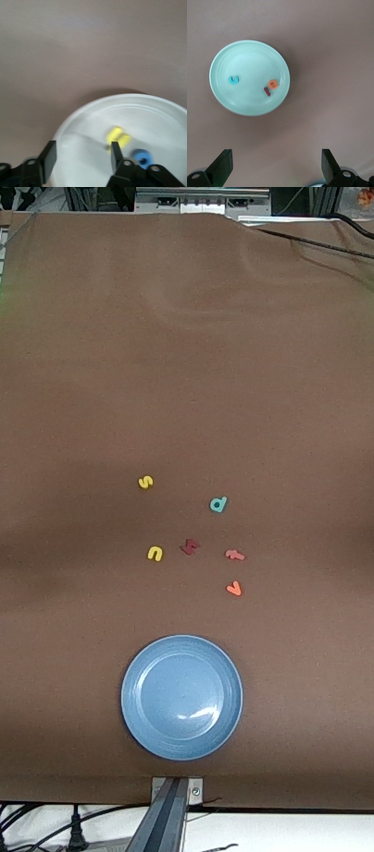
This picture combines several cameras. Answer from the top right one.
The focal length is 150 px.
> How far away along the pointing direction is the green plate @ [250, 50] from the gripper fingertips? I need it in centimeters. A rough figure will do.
21 cm
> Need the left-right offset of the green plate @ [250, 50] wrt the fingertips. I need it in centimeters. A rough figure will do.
8 cm left
